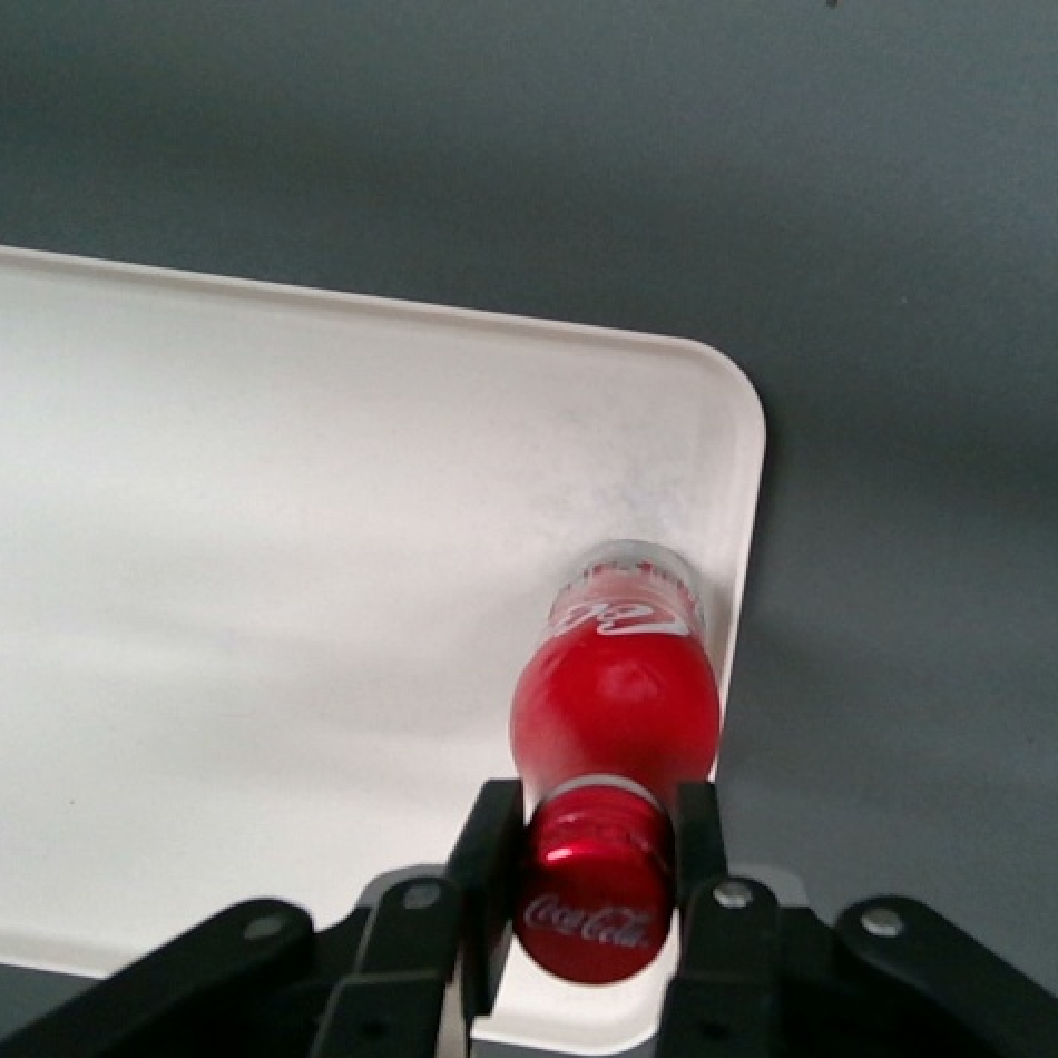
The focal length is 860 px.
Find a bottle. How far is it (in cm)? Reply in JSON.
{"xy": [618, 696], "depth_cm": 18.1}
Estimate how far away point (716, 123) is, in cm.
31.3
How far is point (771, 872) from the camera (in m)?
0.324
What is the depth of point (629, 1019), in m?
0.325
